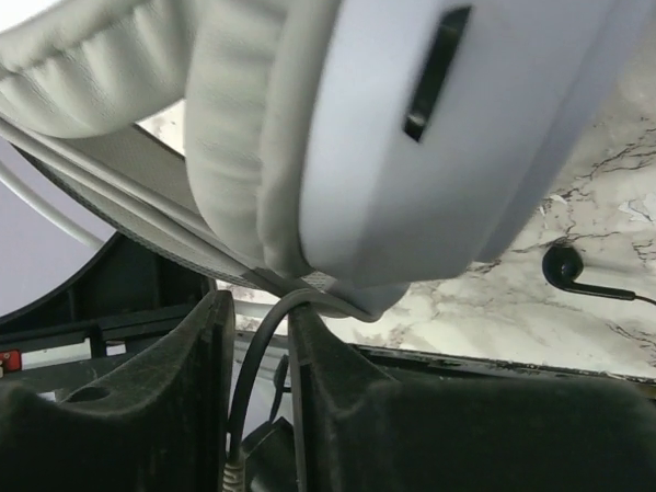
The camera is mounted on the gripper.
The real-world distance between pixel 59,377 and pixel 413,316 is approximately 0.22 m.
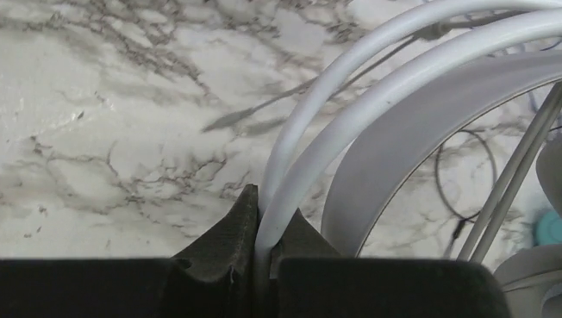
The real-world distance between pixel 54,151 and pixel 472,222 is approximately 0.45 m.
